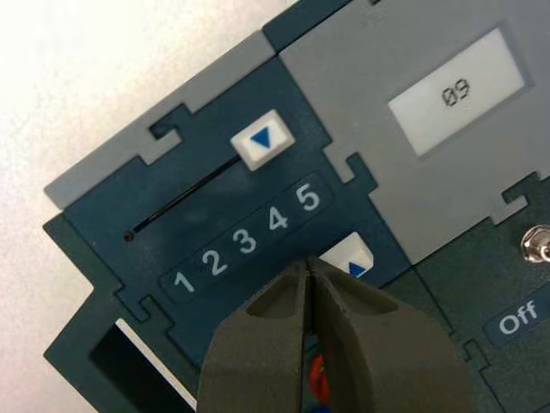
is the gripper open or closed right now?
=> it's closed
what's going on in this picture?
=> a dark gripper is reaching over a blue, gray and green puzzle-like panel with white slider knobs, printed numbers and a little screen.
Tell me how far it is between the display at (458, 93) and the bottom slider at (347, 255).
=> 7.6 cm
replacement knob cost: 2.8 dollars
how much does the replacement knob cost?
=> the replacement knob costs 2.8 dollars.
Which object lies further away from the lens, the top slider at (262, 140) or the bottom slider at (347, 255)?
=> the bottom slider
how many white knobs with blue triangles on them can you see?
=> two
